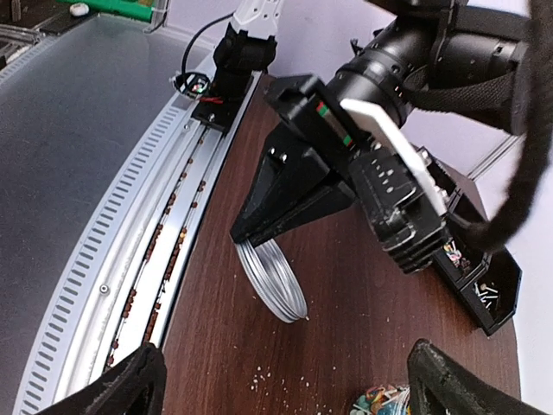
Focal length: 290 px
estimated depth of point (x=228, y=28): 15.5 in
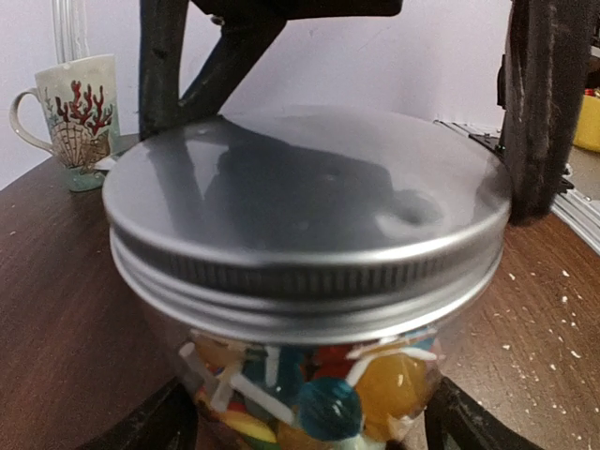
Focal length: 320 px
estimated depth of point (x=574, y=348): 4.8 in
